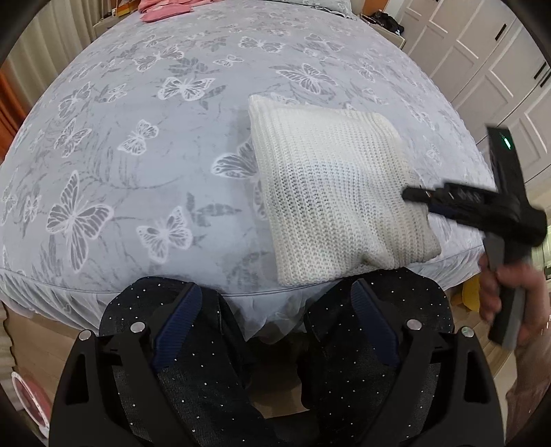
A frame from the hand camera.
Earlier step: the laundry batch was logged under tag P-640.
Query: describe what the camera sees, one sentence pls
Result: A cream garment lies on a bed with a grey butterfly-print cover, with a hand holding a black device at the right and dark fuzzy shapes along the bottom.
Query: For this image, determine the depth of the point at <315, 245>. Roughly is fine.
Result: Around 8 in
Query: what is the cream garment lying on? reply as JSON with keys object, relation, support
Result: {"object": "cream garment", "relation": "on", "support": "butterfly-print bedspread"}
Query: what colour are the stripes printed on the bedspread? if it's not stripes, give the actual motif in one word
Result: Butterflies
Query: Assess if the bed near <144, 144> is at a larger distance from the camera than the cream knitted sweater near <338, 192>.
Result: Yep
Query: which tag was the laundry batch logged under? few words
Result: Tag P-640
